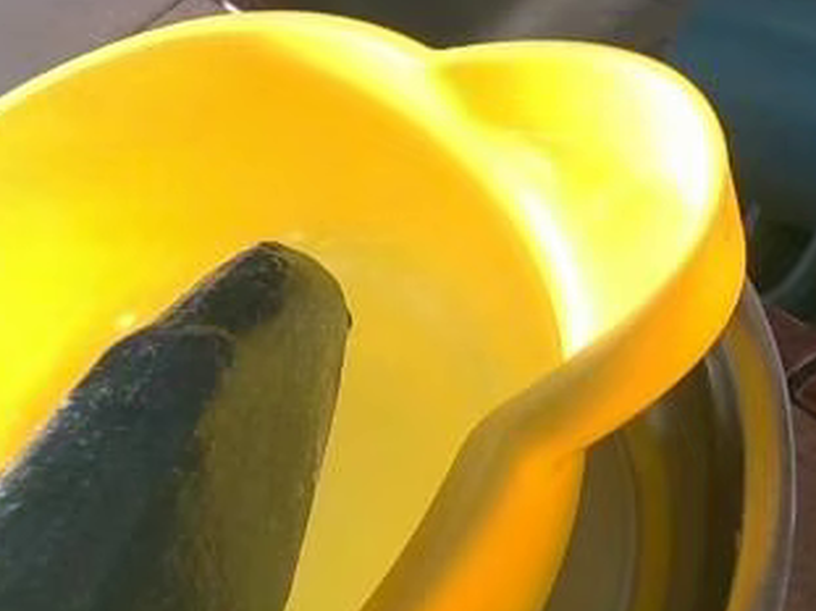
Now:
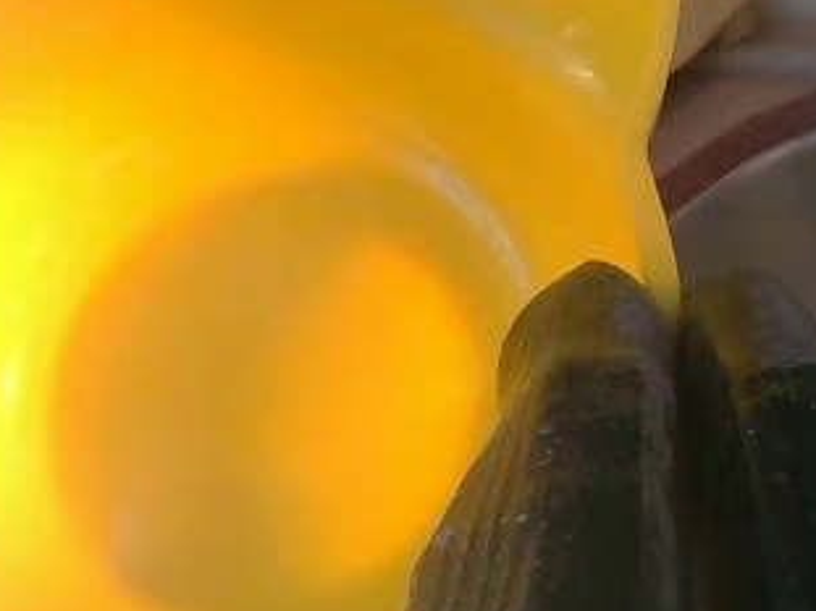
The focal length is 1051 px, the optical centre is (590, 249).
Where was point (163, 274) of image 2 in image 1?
out of view
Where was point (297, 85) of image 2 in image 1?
out of view
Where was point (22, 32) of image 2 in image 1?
out of view
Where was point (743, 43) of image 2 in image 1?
out of view
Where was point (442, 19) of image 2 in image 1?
out of view
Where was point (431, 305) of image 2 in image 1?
out of view
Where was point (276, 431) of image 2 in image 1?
out of view
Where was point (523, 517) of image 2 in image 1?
on the gripper
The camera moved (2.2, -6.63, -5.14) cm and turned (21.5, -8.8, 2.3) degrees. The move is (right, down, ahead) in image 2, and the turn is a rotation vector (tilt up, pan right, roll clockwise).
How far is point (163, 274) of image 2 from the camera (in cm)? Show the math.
Match in image 1: out of view, so can't triangulate
Depth ≈ 14.2 cm
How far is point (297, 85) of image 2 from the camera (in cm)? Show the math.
Match in image 1: out of view, so can't triangulate
Depth ≈ 13.7 cm
